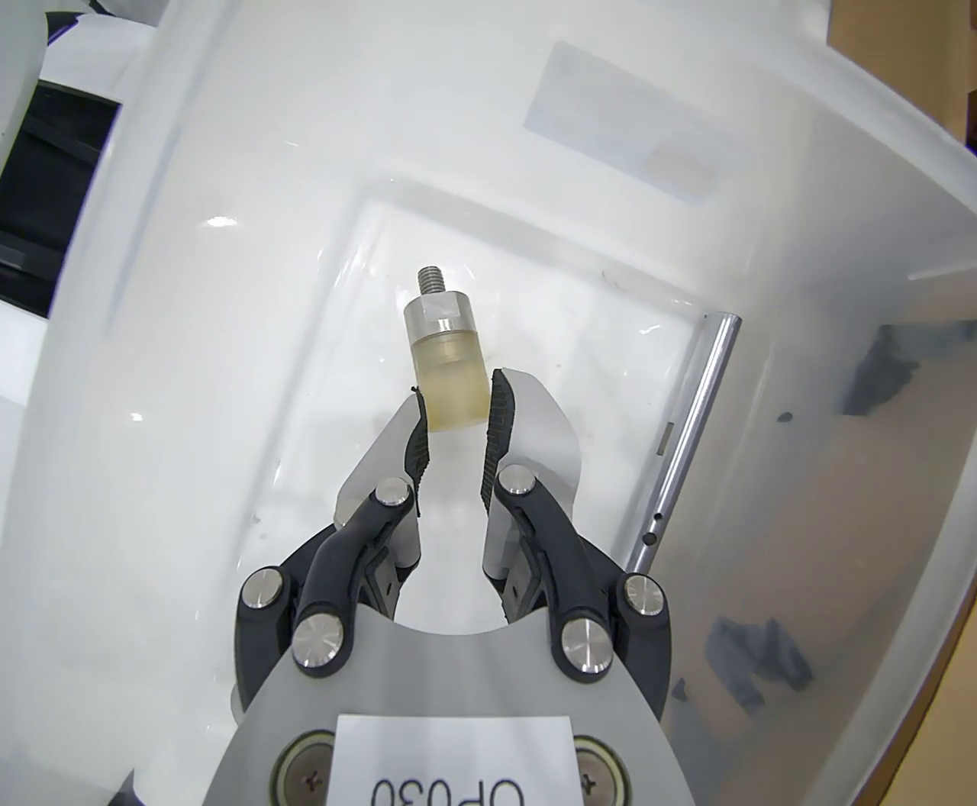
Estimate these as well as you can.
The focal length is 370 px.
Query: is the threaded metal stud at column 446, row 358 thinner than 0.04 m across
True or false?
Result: true
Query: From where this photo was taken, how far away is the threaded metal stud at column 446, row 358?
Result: ~4.7 in
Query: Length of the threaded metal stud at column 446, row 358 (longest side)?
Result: ~2.3 in
